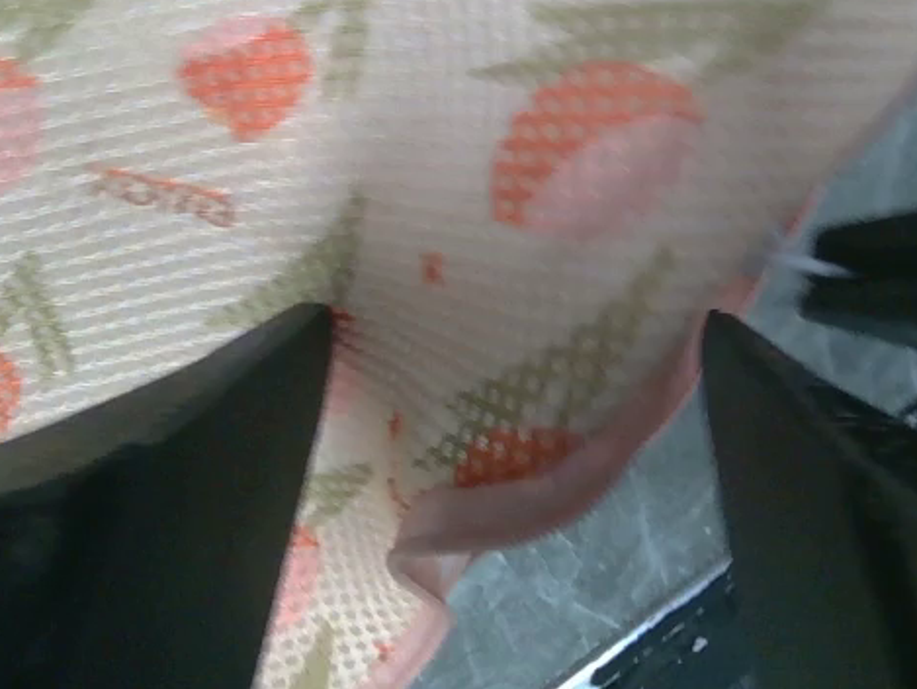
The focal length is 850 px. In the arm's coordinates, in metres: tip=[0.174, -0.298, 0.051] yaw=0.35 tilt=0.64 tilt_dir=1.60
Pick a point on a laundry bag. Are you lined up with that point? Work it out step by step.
Laundry bag: pixel (311, 45)
Going straight down, the gripper lands at: (514, 325)
Offset right in the picture ≈ -0.032 m
Offset up in the picture ≈ 0.048 m
Picture right, in the arm's axes = (cos(yaw), sin(yaw)) = (cos(0.35), sin(0.35)) = (0.939, 0.343)
Picture up, in the arm's axes = (-sin(yaw), cos(yaw)) = (-0.343, 0.939)
Move = offset right × picture right + offset up × picture up = -0.032 × (0.939, 0.343) + 0.048 × (-0.343, 0.939) = (-0.047, 0.034) m
Target = tip + move = (0.174, -0.298) + (-0.047, 0.034) = (0.127, -0.264) m
Length of the move = √((-0.047)² + 0.034²) = 0.058 m
Lined up (within 0.02 m)? 0.058 ≥ 0.02, so no
